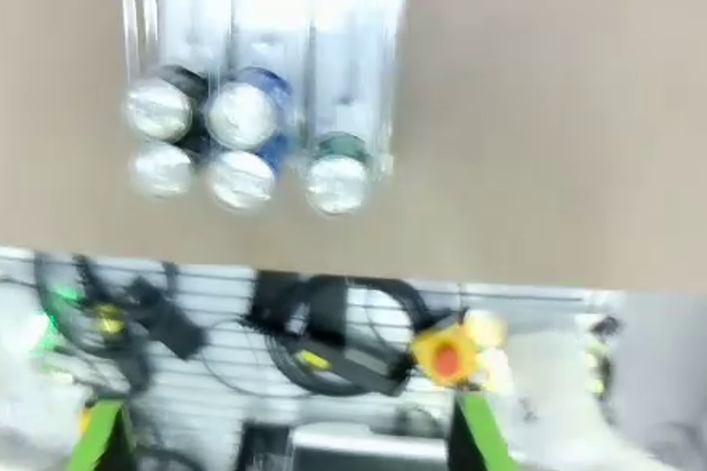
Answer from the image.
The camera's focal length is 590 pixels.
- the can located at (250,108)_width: 0.054m
